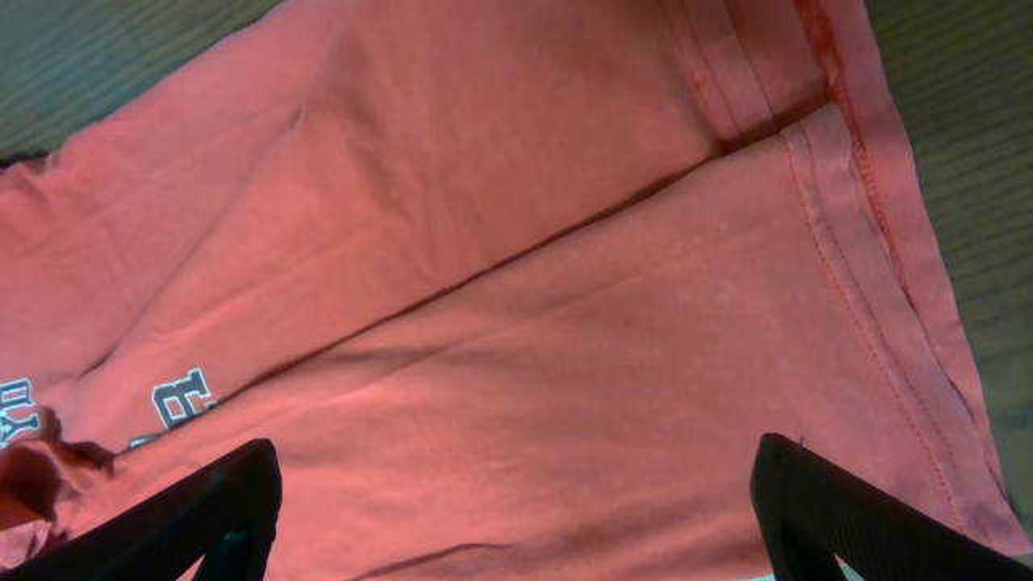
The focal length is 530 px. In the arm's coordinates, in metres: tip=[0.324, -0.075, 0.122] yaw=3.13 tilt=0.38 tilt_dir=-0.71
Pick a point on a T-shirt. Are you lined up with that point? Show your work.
T-shirt: pixel (493, 247)
Going straight down, the gripper lands at: (605, 316)
Error right in the picture: about -0.049 m
Error up in the picture: about 0.027 m
Picture right, in the arm's axes = (cos(yaw), sin(yaw)) = (cos(3.13), sin(3.13)) = (-1.000, 0.012)
Picture up, in the arm's axes = (-sin(yaw), cos(yaw)) = (-0.012, -1.000)
Move = error right * picture right + error up * picture up = -0.049 * (-1.000, 0.012) + 0.027 * (-0.012, -1.000) = (0.049, -0.028) m
New position = tip + move = (0.324, -0.075) + (0.049, -0.028) = (0.373, -0.103) m
Distance to move = sqrt(0.049^2 + (-0.028)^2) = 0.056 m
Lined up (within 0.02 m)? 0.056 >= 0.02, so no
